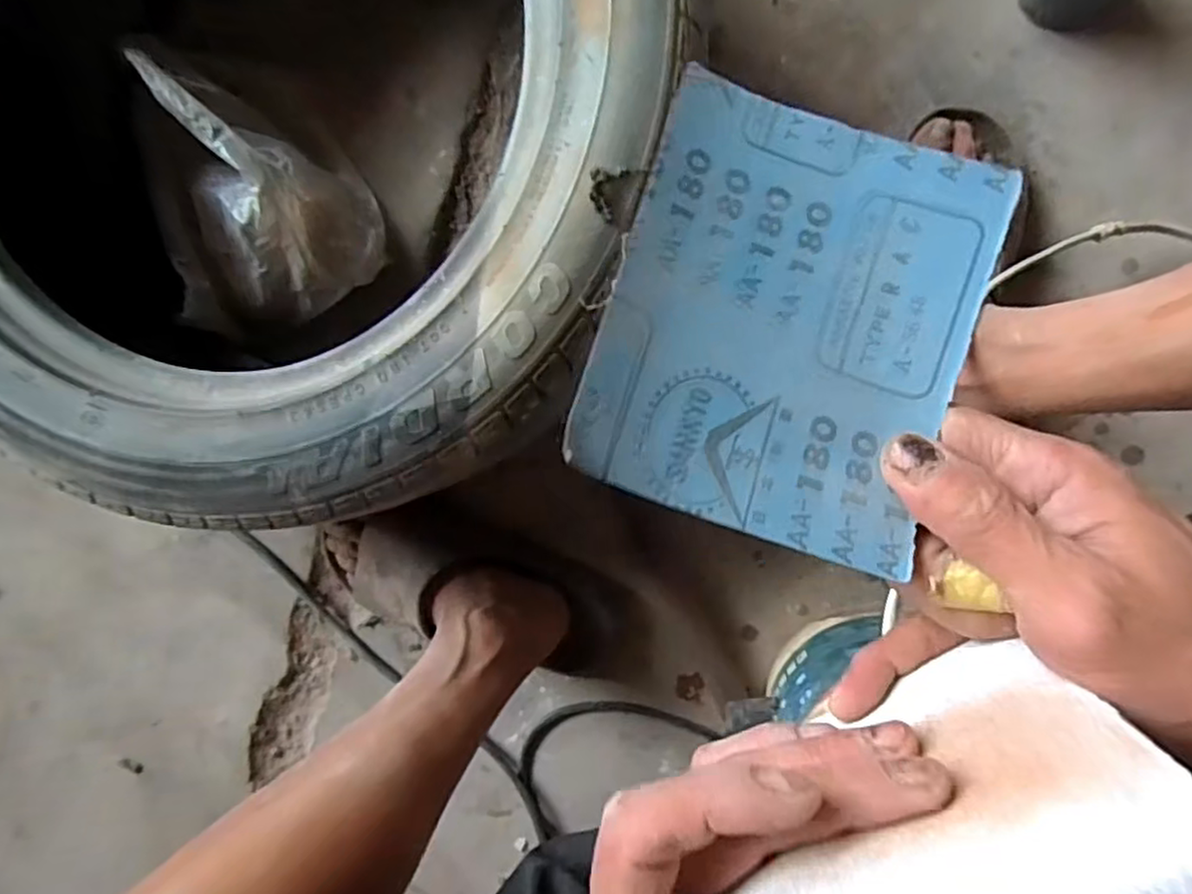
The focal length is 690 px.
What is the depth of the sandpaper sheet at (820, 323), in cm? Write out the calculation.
Opposite edges: (866, 131), (732, 531)
Actual span: about 13.3 cm
Apparent span = sqrt((866 - 732)^2 + (531 - 131)^2) = 422 px
Distance = focal length * actual span / apparent span = 690 * 13.3 / 422 = 21.7 cm
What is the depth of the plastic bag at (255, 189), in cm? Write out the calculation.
Opposite edges: (158, 40), (236, 339)
Actual span: about 25.1 cm
Apparent span = sqrt((236 - 158)^2 + (339 - 40)^2) = 309 px
Distance = focal length * actual span / apparent span = 690 * 25.1 / 309 = 56.0 cm
